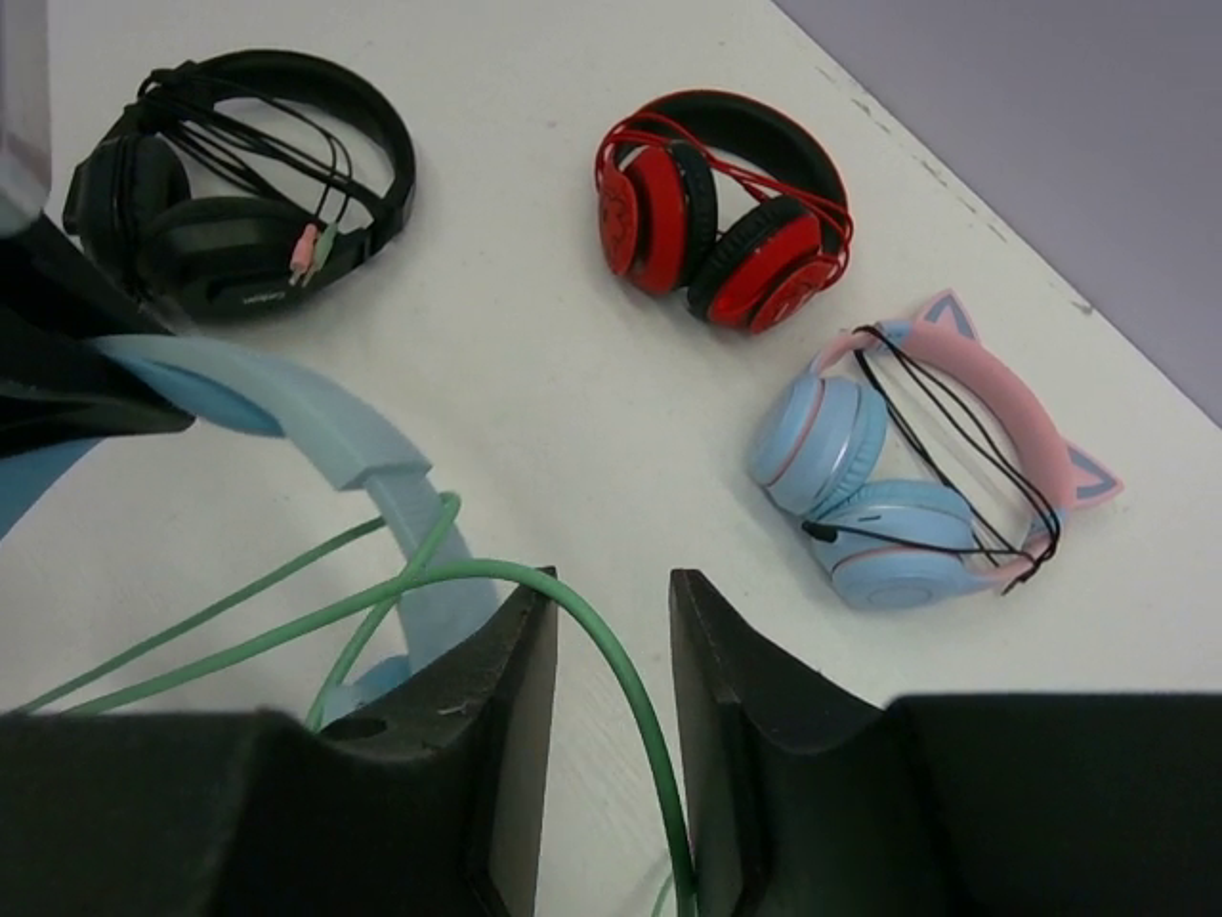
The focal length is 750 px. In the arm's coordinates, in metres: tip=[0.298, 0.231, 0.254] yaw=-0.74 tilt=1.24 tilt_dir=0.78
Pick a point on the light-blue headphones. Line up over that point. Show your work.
Light-blue headphones: pixel (892, 543)
Going straight down, the gripper lands at: (532, 703)
Error right in the picture ≈ 0.174 m
Error up in the picture ≈ 0.072 m
Picture right, in the arm's axes = (cos(yaw), sin(yaw)) = (cos(-0.74), sin(-0.74)) = (0.738, -0.674)
Picture up, in the arm's axes = (-sin(yaw), cos(yaw)) = (0.674, 0.738)
Move = error right · picture right + error up · picture up = 0.174 · (0.738, -0.674) + 0.072 · (0.674, 0.738) = (0.177, -0.064) m
New position = tip + move = (0.298, 0.231) + (0.177, -0.064) = (0.475, 0.167) m
Distance to move = √(0.177² + (-0.064)²) = 0.188 m
Lined up already (within 0.02 m)? 0.188 ≥ 0.02, so no
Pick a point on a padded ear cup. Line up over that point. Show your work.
Padded ear cup: pixel (770, 243)
Going straight down, the gripper lands at: (532, 703)
Error right in the picture ≈ 0.118 m
Error up in the picture ≈ 0.240 m
Picture right, in the arm's axes = (cos(yaw), sin(yaw)) = (cos(-0.74), sin(-0.74)) = (0.738, -0.674)
Picture up, in the arm's axes = (-sin(yaw), cos(yaw)) = (0.674, 0.738)
Move = error right · picture right + error up · picture up = 0.118 · (0.738, -0.674) + 0.240 · (0.674, 0.738) = (0.249, 0.098) m
New position = tip + move = (0.298, 0.231) + (0.249, 0.098) = (0.547, 0.329) m
Distance to move = √(0.249² + 0.098²) = 0.268 m
Lined up already (within 0.02 m)? 0.268 ≥ 0.02, so no
